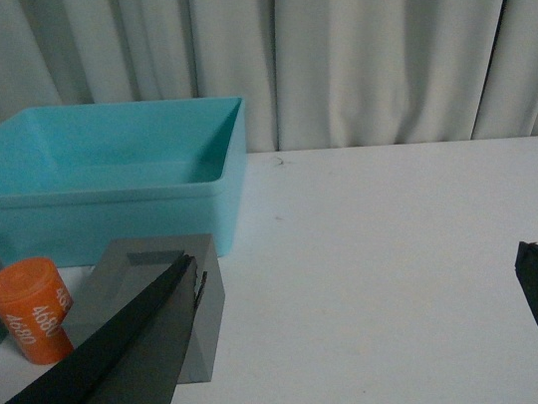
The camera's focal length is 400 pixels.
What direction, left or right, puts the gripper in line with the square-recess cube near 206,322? left
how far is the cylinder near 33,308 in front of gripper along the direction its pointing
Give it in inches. around 5.3 inches
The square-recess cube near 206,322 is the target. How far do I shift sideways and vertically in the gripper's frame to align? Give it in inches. 3.6 inches to the left, 7.8 inches down
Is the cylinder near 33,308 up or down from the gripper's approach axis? down
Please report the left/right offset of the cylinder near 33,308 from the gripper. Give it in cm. 22.4 centimetres to the left
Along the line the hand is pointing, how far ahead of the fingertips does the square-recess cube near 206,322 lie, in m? around 0.139 metres
